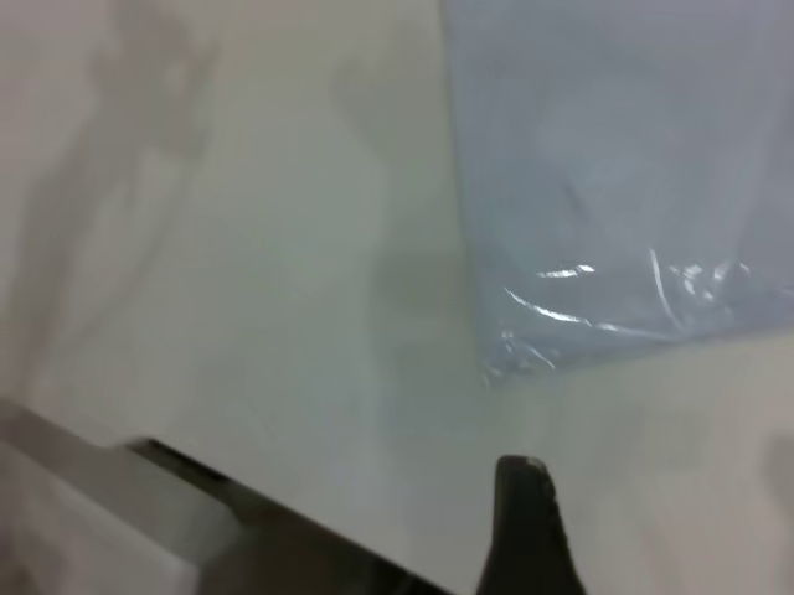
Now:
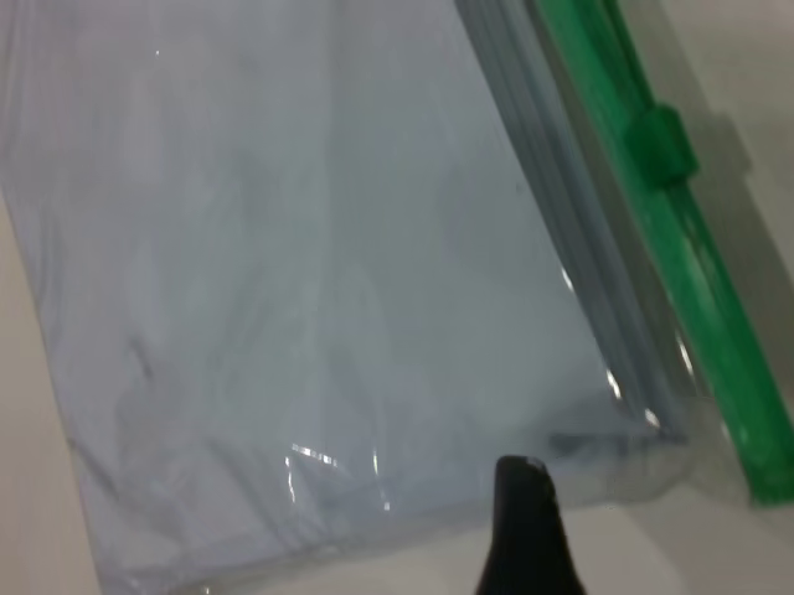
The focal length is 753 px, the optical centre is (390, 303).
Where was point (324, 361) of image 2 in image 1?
[727, 227]
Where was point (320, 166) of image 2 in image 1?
[762, 107]
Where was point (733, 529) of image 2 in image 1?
out of view
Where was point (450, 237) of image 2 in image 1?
out of view
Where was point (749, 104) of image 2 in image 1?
out of view
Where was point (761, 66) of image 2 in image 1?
out of view
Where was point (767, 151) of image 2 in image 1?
out of view
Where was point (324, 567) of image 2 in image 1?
[688, 356]
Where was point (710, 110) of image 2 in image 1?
out of view
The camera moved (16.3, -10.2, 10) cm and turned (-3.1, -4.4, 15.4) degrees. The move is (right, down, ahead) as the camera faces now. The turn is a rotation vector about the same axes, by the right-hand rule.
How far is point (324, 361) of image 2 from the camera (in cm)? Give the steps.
Match in image 1: (727, 227)
Lens distortion: small
With the camera's turn undone = (727, 227) rotated by (3.1, 4.4, -15.4) degrees = (762, 83)
Shift in x = 762 - 324 = 438 px
Pixels from centre = 762 - 390 = 372 px
Depth = (focal length * move right - pixels from centre * move ahead) / shift = (753 * 16.3 - 372 * 10) / 438 = (12273.9 - 3720) / 438 = 8553.9 / 438 = 19.5 cm
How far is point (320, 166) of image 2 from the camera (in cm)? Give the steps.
Match in image 1: (762, 107)
Lens distortion: small
With the camera's turn undone = (762, 107) rotated by (3.1, 4.4, -15.4) degrees = (768, -52)
Shift in x = 768 - 320 = 448 px
Pixels from centre = 768 - 390 = 378 px
Depth = (focal length * move right - pixels from centre * move ahead) / shift = (753 * 16.3 - 378 * 10) / 448 = (12273.9 - 3780) / 448 = 8493.9 / 448 = 19.0 cm
